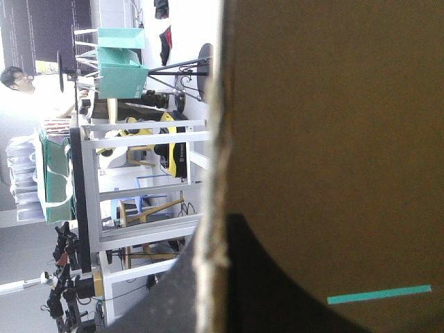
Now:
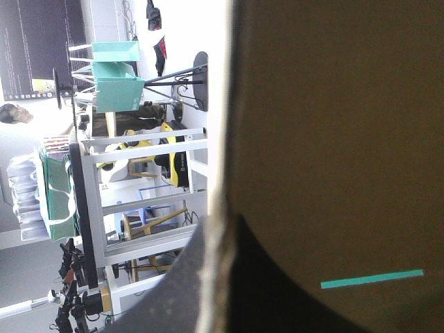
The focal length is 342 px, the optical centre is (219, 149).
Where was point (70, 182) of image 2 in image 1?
[69, 165]
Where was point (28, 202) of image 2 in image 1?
[26, 183]
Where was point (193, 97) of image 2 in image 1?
[196, 88]
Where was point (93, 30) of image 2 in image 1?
[99, 15]
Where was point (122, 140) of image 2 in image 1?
[123, 127]
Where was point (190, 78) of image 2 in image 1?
[194, 69]
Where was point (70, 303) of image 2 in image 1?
[62, 286]
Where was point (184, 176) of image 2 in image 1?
[183, 167]
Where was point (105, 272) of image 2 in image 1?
[99, 258]
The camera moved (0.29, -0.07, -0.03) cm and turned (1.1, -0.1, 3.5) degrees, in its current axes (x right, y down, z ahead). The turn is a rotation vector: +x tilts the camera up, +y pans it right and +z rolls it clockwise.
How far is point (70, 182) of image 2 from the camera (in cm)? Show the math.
Match in image 1: (69, 165)
Lens distortion: small
Corrected for the turn = (69, 165) rotated by (-1.1, 0.1, -3.5) degrees = (71, 181)
Parallax in x = 71 - 70 = 1 px, too small to triangulate
Depth ≈ 194.9 cm
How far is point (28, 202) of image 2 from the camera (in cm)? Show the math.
Match in image 1: (26, 183)
Lens distortion: small
Corrected for the turn = (26, 183) rotated by (-1.1, 0.1, -3.5) degrees = (29, 201)
Parallax in x = 29 - 28 = 1 px, too small to triangulate
Depth ≈ 227.5 cm
